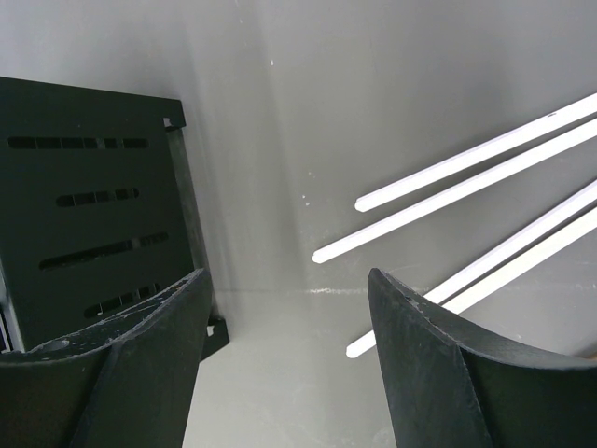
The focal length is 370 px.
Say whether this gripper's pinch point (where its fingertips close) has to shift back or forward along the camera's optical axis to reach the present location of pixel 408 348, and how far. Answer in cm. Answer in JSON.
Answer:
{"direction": "back", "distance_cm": 5.2}

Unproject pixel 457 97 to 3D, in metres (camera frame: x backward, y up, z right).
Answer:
(-0.173, 0.062, 0.076)

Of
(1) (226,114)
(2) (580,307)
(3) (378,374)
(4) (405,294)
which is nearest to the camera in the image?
(4) (405,294)

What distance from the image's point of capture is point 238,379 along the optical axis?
0.949 feet

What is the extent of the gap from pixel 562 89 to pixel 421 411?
0.14 metres

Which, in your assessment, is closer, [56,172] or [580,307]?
[580,307]

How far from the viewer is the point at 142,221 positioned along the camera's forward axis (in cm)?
23.2

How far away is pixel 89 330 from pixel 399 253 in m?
0.16

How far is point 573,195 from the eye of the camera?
0.15m

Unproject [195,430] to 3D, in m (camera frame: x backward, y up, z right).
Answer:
(-0.334, -0.188, -0.095)

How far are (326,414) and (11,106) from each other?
258mm

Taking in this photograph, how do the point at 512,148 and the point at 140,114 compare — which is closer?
the point at 512,148

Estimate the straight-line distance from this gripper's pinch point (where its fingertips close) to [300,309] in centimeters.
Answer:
10.1

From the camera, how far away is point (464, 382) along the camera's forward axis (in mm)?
66

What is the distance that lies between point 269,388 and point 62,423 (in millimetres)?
236

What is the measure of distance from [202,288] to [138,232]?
0.12 m

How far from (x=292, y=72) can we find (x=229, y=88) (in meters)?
0.05

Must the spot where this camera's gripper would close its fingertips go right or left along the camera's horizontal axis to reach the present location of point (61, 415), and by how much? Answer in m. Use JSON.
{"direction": "left", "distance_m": 0.032}

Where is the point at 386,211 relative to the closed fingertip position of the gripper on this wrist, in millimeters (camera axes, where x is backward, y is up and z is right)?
(-52, 29, 52)

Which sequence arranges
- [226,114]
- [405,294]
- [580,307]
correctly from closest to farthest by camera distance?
[405,294] → [580,307] → [226,114]

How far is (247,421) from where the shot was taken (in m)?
0.29

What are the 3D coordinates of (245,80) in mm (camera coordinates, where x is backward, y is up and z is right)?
(-234, 94, -34)

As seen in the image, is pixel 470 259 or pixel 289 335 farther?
pixel 289 335

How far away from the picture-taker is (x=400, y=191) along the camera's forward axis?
0.635 feet

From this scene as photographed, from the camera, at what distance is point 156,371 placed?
0.09 m

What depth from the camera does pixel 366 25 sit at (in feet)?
0.62

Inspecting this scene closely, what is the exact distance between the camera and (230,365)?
0.954 ft
